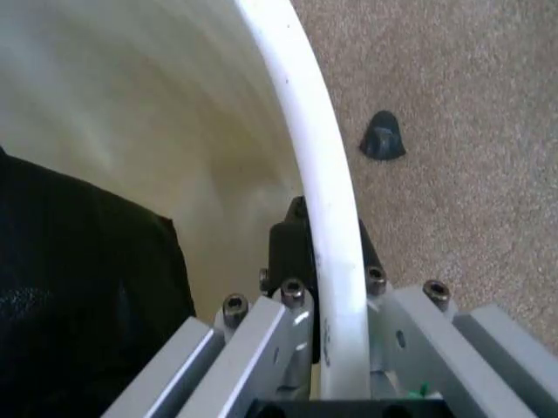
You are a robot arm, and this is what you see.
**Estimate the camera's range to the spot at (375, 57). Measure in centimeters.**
31.5 cm

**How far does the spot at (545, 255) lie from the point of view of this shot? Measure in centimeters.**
26.3 cm

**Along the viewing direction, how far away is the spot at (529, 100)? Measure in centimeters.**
27.1 cm

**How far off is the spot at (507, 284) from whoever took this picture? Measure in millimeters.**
270 mm

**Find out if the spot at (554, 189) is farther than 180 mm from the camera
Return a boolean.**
true

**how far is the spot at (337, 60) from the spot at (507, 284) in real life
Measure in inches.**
9.7 in

